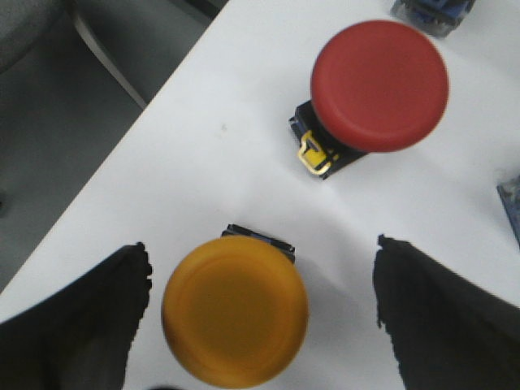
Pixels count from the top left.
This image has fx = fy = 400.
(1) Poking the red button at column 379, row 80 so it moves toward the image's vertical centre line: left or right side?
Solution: Right.
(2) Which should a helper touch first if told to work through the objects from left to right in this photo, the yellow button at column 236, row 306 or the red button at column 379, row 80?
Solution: The yellow button.
